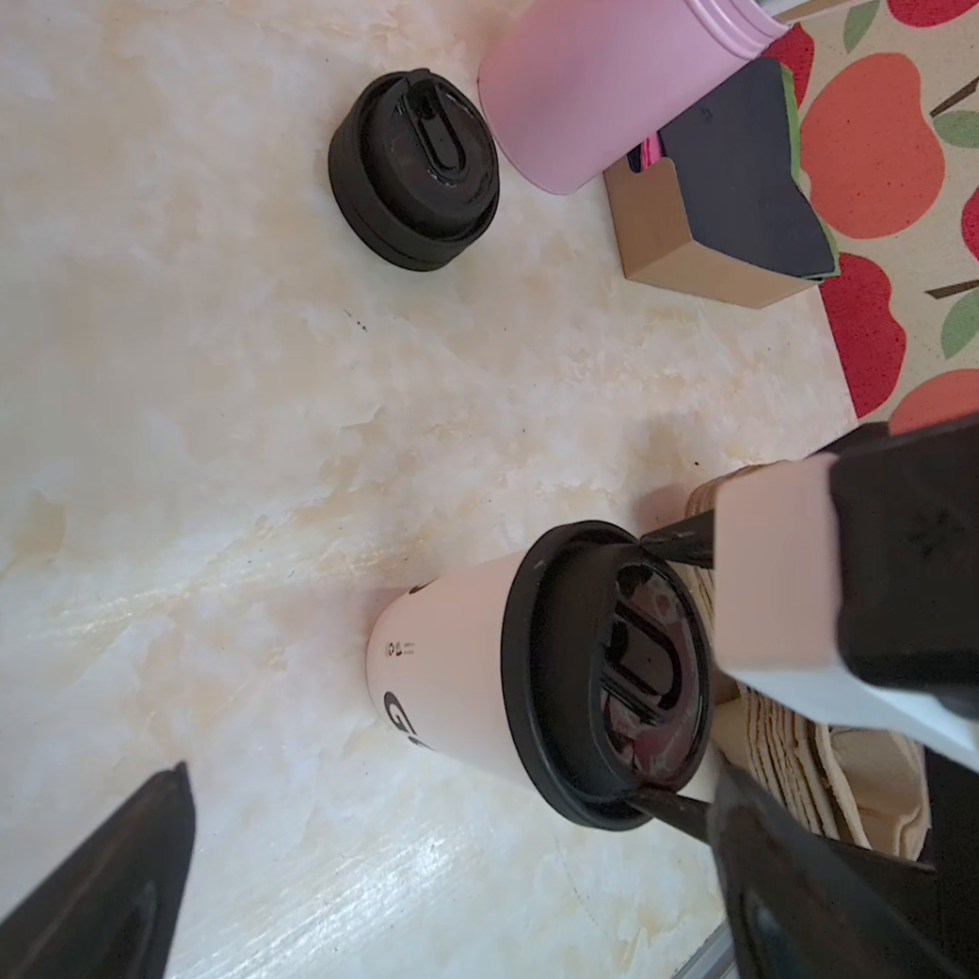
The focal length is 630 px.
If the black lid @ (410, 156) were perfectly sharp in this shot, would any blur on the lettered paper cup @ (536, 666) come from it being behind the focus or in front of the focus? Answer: In front of the focus.
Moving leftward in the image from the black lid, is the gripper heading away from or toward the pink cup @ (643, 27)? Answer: Away from.
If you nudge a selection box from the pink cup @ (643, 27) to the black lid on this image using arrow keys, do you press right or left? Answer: Left.
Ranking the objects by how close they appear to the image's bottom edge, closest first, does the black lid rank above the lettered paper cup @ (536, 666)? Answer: No.
